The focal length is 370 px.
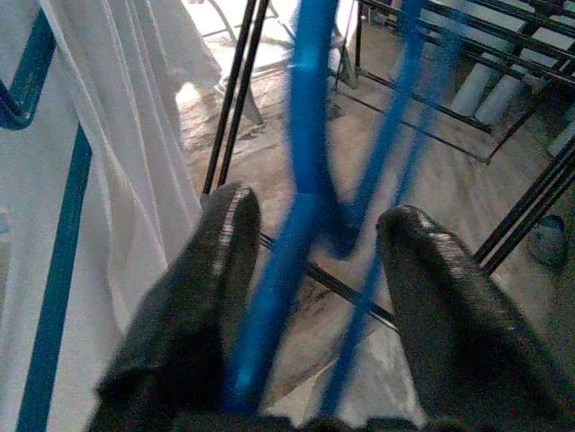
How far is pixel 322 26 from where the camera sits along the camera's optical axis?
2.80 inches

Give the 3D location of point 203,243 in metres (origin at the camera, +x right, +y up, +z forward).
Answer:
(-0.016, -0.006, 0.072)

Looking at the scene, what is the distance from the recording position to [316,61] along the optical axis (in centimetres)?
7.2

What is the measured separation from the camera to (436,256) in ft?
0.235

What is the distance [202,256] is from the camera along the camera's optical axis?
0.068 meters

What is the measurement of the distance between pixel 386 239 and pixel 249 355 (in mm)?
52

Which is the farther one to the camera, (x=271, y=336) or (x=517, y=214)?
(x=517, y=214)

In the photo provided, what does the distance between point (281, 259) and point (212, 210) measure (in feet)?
0.073

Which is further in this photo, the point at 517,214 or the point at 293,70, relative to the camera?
the point at 517,214

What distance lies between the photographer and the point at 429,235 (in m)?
0.077

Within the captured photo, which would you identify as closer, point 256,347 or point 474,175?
point 256,347

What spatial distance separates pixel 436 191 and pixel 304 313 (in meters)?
0.501

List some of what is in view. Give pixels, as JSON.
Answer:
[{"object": "blurred blue hanger", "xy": [302, 181]}]

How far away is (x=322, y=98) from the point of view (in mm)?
75

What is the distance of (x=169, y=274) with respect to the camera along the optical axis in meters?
0.067

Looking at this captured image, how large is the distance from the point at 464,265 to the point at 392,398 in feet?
2.389

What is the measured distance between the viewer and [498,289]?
0.065 meters

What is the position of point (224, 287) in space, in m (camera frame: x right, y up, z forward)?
(-0.011, -0.013, 0.062)
